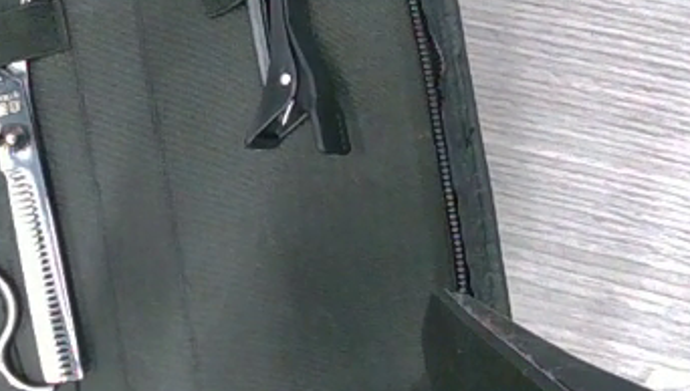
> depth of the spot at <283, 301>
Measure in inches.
9.3 inches
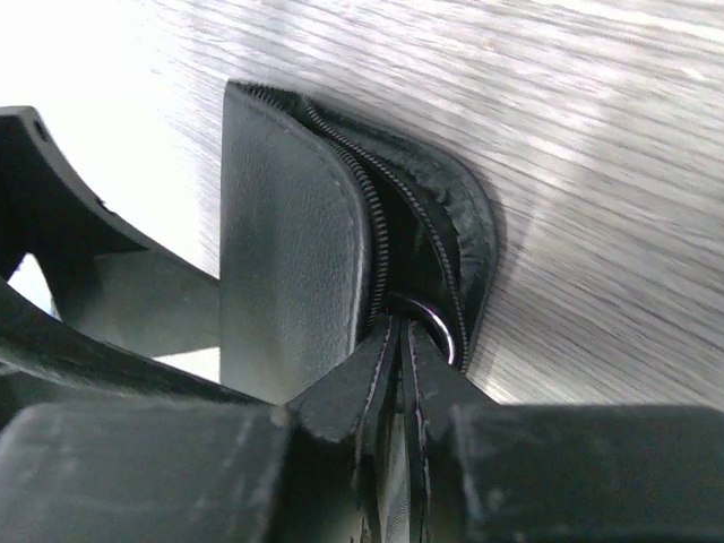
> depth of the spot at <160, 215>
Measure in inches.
11.0 inches
